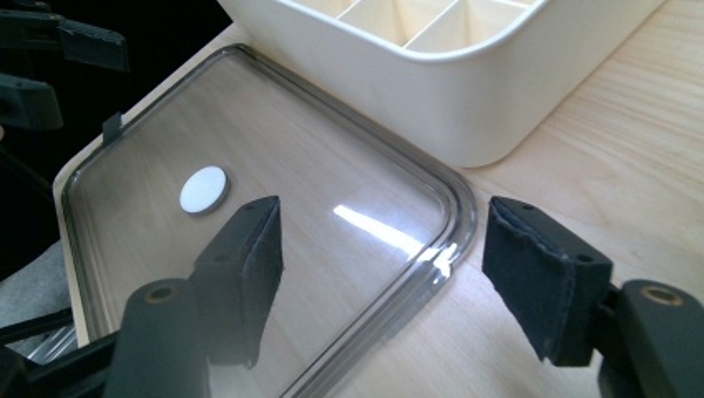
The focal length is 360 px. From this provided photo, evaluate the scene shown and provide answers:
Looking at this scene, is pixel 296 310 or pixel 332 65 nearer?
pixel 296 310

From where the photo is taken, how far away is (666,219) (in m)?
0.136

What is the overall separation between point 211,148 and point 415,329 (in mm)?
199

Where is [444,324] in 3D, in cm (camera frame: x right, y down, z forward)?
(3.8, 5.2, 14.6)

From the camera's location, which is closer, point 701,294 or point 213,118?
point 701,294

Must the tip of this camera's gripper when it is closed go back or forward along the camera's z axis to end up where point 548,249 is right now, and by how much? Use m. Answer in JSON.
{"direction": "back", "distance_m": 0.048}

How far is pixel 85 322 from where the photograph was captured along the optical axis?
0.217m

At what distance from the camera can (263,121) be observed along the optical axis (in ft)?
0.855

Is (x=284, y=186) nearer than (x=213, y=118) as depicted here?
Yes

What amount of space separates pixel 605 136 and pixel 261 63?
0.824 ft

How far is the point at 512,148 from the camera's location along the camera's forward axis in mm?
169

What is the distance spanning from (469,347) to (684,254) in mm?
84

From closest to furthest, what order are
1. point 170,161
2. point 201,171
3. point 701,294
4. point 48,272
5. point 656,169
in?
point 701,294
point 656,169
point 201,171
point 170,161
point 48,272

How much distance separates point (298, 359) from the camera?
0.161 metres

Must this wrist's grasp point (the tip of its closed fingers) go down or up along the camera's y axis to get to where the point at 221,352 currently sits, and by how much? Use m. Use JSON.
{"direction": "down", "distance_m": 0.021}

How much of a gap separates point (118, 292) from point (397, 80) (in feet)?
0.695

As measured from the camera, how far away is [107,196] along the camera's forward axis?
0.289m

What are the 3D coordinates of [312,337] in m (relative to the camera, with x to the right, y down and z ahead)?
(-0.017, 0.064, 0.164)

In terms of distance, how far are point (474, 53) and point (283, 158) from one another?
0.147 meters

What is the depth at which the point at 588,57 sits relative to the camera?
16.3cm

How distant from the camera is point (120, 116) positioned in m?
0.349

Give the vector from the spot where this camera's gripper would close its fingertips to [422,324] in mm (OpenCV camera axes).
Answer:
(21, 46, 37)

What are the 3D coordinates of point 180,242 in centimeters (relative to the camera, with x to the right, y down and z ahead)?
(-10.9, 2.9, 22.8)

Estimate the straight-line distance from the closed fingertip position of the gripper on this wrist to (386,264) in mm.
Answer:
62

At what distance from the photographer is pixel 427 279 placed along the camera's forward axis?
6.18 inches

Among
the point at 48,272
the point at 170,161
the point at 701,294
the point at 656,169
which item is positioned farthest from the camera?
the point at 48,272

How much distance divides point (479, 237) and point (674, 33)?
5.61 inches
